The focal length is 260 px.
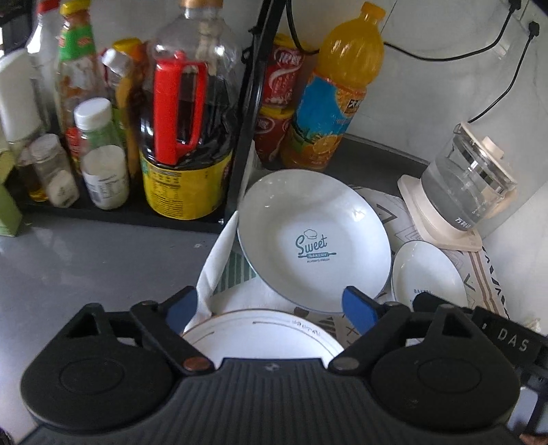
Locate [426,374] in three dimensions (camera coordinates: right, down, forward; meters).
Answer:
(0.040, 0.038, 0.049)

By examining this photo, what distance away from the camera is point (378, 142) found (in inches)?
17.88

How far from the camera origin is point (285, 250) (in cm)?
30.7

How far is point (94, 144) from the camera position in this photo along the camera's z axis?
0.208m

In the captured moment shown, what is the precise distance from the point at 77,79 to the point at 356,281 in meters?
0.394

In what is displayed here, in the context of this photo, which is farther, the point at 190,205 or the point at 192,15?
the point at 190,205

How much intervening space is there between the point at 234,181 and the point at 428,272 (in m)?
0.323

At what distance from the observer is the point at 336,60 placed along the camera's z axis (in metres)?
0.248

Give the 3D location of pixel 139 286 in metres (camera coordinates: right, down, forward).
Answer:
(-0.140, 0.061, 0.241)

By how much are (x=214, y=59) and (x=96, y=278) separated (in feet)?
0.813

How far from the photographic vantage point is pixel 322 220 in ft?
1.150

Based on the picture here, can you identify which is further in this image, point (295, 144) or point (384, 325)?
point (295, 144)

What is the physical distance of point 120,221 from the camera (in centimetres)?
27.0

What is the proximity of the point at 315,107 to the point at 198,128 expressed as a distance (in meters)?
0.172

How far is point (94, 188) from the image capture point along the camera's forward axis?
236 mm

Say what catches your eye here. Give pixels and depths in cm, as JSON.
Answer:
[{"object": "gold-rimmed plate", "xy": [260, 337], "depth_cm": 22.7}]

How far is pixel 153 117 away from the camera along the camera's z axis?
0.629 ft

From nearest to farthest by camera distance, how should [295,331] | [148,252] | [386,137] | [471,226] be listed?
[295,331] → [148,252] → [471,226] → [386,137]
